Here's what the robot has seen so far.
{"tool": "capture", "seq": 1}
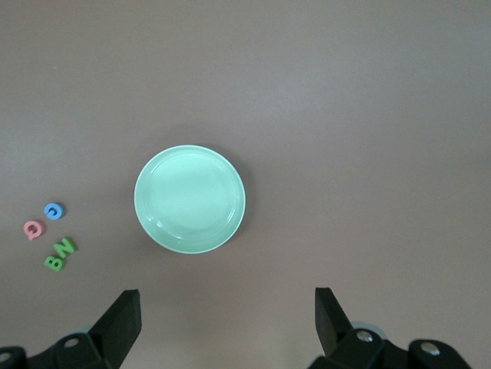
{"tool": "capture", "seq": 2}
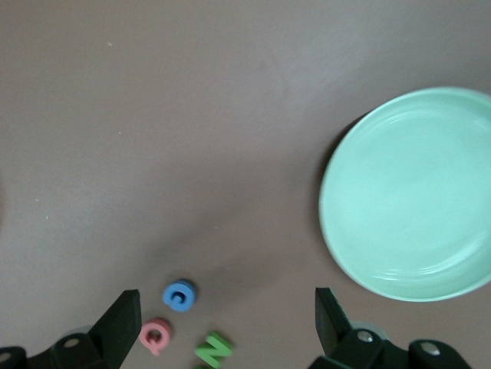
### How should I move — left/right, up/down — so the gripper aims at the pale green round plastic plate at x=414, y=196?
Jog 7.0 in right and 1.3 in up.

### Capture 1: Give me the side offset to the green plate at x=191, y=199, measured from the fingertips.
Close to 3.5 in left.

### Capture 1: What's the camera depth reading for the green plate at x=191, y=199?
It's 21.7 in away.

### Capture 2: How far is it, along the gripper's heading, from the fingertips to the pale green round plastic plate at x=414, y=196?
It's 5.1 in.

